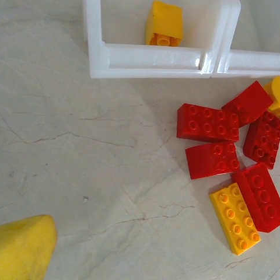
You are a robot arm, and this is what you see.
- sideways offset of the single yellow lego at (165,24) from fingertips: 0.004 m left
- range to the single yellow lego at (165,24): 0.227 m
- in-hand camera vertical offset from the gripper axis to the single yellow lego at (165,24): 0.077 m up
